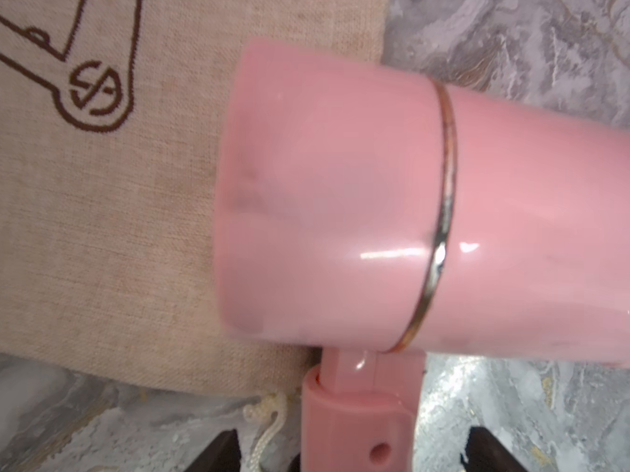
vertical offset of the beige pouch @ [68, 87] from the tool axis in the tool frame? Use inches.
The TCP, moving up or down in gripper coordinates to center on the beige pouch @ [68, 87], needs to go 3.5 in up.

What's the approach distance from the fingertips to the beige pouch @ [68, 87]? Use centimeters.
Something like 6.6 cm.

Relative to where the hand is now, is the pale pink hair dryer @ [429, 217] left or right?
It's right for the pale pink hair dryer @ [429, 217].

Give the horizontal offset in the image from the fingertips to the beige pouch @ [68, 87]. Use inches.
Just about 4.0 in to the left.

